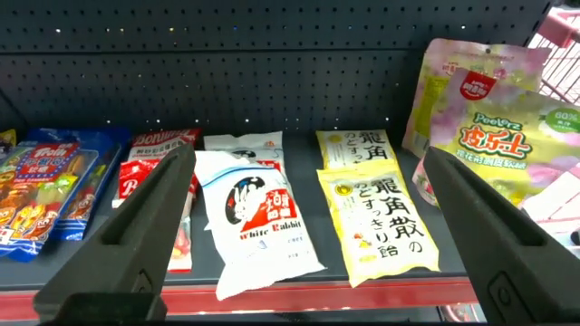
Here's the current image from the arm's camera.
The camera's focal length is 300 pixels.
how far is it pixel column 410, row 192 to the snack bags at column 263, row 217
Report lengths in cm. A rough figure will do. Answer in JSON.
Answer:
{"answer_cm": 21}
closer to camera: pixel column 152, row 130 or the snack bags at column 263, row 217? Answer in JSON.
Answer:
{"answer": "snack bags at column 263, row 217"}
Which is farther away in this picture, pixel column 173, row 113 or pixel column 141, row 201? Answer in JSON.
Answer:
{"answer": "pixel column 173, row 113"}
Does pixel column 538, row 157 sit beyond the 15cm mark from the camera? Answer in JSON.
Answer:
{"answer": true}
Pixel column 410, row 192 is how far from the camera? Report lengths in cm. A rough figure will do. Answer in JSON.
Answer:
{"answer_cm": 40}
